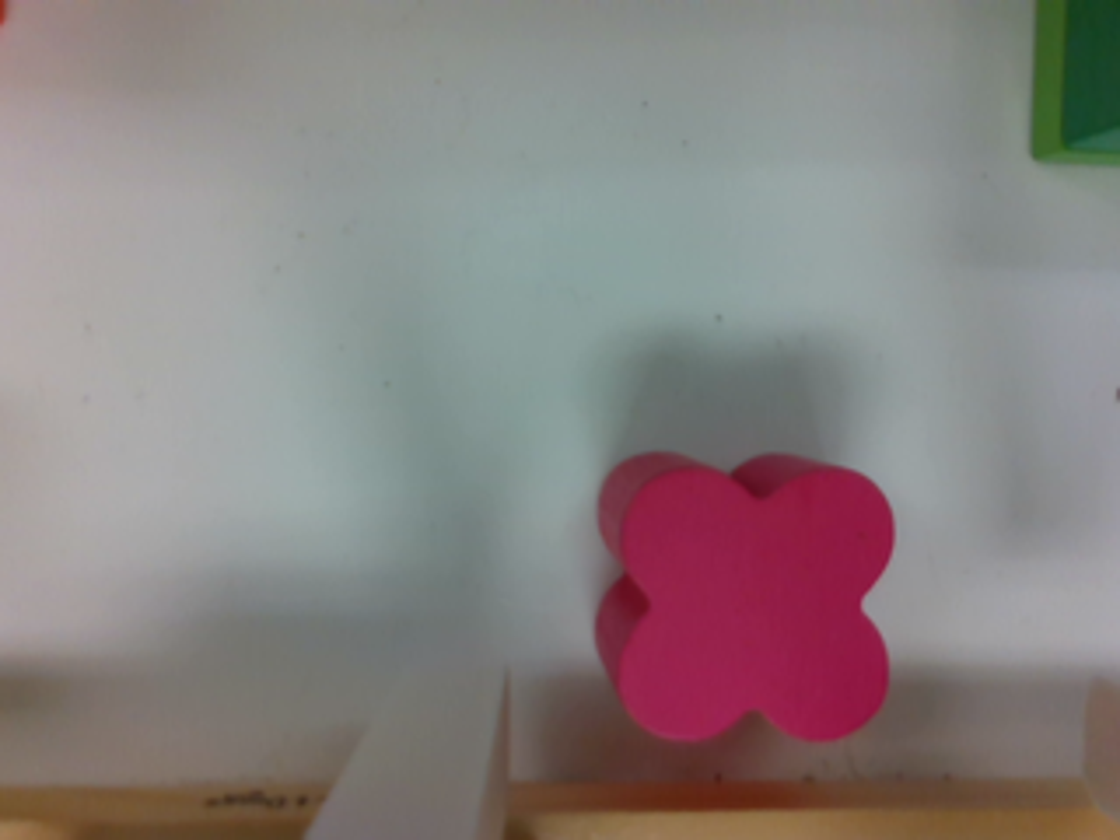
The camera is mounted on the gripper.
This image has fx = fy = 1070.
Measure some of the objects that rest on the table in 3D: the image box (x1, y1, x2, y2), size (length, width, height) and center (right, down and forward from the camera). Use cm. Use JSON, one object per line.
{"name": "pink flower-shaped block", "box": [595, 452, 892, 742], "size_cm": [3.9, 3.9, 2.7], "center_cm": [2.6, 2.5, 16.6]}

